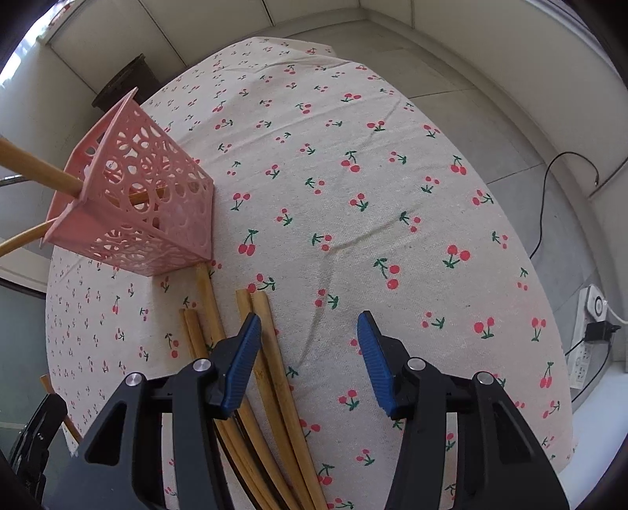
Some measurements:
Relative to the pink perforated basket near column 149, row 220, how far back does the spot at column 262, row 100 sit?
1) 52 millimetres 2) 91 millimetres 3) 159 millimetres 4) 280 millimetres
2) 91 millimetres
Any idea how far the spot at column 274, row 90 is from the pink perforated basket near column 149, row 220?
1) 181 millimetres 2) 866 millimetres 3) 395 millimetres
1) 181 millimetres
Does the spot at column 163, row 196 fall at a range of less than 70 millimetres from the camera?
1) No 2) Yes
1) No
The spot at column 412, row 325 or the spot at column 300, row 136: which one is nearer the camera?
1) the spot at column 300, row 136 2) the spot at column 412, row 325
2) the spot at column 412, row 325
